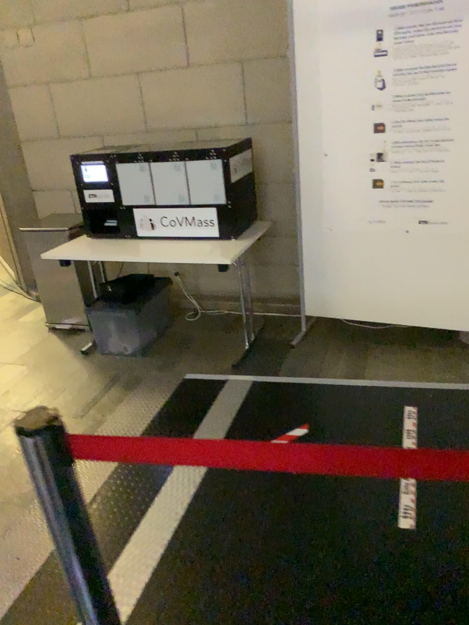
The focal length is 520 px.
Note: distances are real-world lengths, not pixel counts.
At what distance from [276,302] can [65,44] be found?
2.42m

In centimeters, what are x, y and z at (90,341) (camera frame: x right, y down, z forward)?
(-96, 24, 348)

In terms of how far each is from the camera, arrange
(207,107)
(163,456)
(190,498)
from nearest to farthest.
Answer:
(163,456) → (190,498) → (207,107)

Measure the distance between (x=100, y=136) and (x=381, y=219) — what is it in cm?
227

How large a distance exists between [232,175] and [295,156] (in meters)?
0.42

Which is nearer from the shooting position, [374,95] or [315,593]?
[315,593]

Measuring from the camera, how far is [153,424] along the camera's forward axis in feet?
8.37

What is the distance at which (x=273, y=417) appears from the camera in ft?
7.91

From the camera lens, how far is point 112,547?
187 cm

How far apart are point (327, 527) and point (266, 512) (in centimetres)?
23

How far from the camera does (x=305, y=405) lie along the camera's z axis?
2488mm

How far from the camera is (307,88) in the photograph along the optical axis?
9.02 ft

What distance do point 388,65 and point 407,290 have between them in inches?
47.2

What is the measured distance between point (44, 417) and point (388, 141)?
2.41 metres

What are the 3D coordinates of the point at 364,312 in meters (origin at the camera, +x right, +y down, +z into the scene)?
(0.79, 0.04, 3.14)

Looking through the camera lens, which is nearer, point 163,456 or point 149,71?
point 163,456

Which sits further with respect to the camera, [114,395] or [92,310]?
[92,310]

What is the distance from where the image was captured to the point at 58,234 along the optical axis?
170 inches

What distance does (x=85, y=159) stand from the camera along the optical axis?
3111mm

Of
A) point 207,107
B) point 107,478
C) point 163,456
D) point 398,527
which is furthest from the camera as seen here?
point 207,107

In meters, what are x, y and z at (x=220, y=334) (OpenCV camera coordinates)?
(-0.09, 0.19, 3.48)

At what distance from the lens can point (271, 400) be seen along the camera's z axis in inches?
101

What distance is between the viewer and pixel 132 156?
119 inches
